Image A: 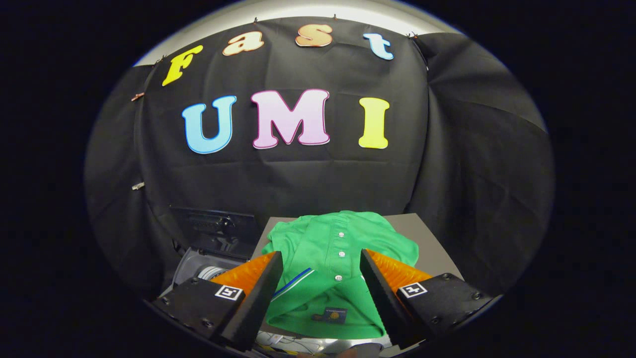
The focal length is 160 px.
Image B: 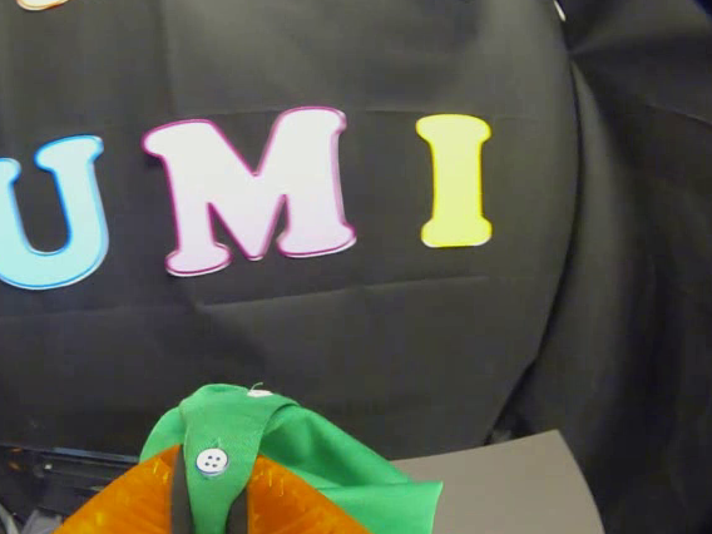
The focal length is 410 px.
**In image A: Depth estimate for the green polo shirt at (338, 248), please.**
approximately 8.9 inches

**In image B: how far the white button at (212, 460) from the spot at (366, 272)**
approximately 28.4 inches

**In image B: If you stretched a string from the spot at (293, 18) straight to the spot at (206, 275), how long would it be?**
approximately 23.2 inches

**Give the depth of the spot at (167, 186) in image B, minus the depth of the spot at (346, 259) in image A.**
17.6 inches

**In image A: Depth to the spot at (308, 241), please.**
approximately 9.5 inches

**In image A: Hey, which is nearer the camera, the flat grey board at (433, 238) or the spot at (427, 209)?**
the flat grey board at (433, 238)

